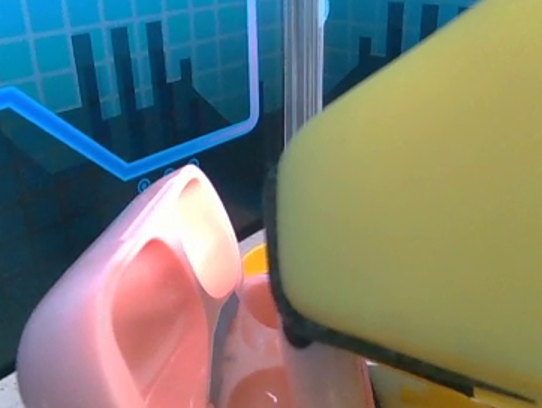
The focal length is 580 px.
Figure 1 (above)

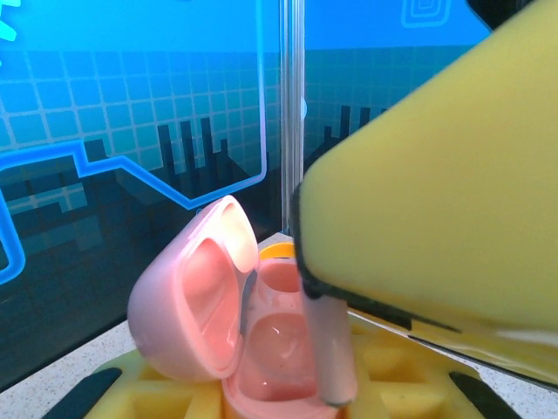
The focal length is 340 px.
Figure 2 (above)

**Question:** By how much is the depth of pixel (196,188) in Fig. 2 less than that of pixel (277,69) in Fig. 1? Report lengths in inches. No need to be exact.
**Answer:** 6 inches.

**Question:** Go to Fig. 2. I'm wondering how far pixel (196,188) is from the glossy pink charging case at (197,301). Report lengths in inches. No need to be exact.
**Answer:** 23 inches.

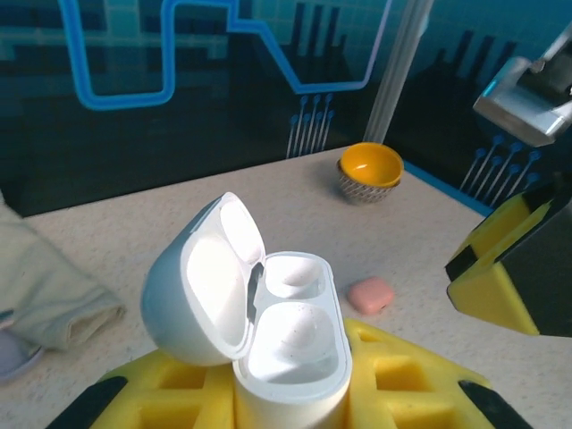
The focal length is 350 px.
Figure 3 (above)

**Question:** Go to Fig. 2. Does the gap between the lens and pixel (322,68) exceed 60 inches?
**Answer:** No.

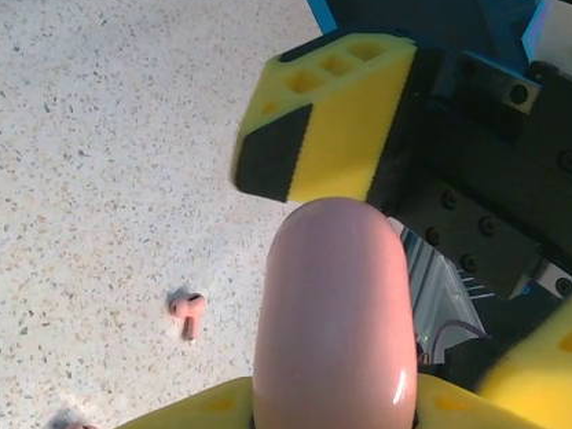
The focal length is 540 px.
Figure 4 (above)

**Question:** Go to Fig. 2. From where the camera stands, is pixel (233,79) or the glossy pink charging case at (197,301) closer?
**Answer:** The glossy pink charging case at (197,301).

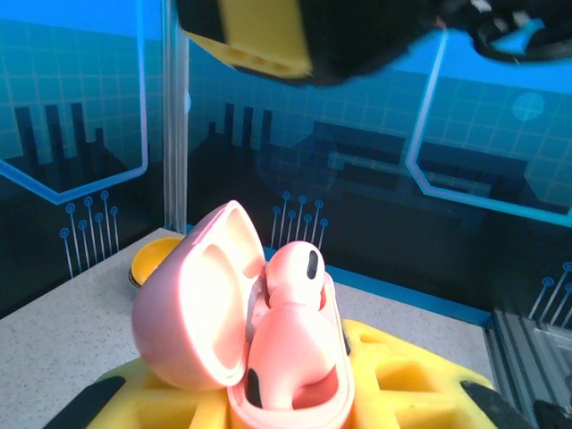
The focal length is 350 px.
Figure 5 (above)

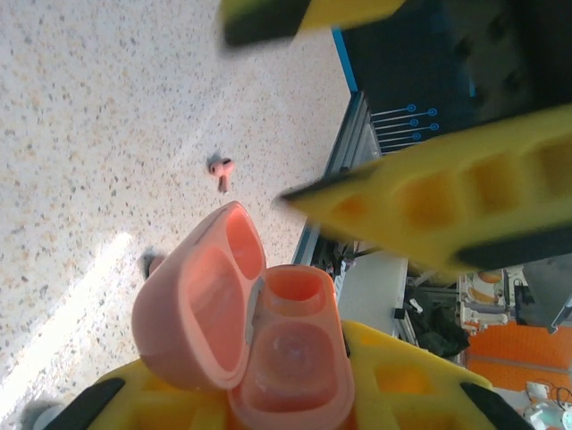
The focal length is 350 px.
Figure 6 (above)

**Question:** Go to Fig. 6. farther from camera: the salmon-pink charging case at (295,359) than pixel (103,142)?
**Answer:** No.

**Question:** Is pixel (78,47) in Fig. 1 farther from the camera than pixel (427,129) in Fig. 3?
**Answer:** No.

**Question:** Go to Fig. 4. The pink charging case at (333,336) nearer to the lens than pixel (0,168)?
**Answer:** Yes.

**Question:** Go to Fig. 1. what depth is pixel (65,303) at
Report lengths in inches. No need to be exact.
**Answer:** 2 inches.

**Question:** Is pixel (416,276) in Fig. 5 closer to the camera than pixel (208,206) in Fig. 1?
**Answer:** No.

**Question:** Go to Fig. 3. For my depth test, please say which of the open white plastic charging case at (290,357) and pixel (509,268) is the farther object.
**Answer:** Pixel (509,268).

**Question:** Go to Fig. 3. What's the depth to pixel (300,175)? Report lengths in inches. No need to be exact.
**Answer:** 28 inches.

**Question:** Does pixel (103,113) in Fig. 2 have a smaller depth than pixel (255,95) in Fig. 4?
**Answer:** No.

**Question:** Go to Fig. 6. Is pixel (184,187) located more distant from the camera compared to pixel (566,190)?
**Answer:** Yes.

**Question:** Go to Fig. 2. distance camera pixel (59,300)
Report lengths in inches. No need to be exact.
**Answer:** 19 inches.

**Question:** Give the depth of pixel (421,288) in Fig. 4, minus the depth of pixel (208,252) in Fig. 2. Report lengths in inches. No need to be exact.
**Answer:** 25 inches.

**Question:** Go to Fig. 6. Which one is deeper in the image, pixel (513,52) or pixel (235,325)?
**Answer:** Pixel (513,52).

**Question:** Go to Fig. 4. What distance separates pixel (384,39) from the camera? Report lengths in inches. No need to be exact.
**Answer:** 6 inches.

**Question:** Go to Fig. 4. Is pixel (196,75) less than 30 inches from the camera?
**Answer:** Yes.

